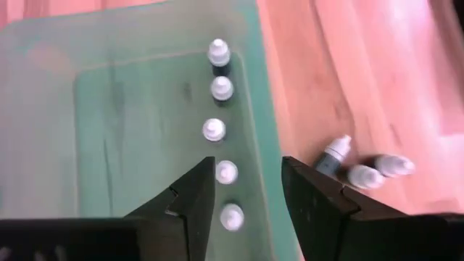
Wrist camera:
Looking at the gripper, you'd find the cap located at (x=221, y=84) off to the left in this shot.
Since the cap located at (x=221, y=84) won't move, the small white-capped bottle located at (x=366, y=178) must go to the left in the image to meet it.
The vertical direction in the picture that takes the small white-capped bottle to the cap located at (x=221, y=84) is up.
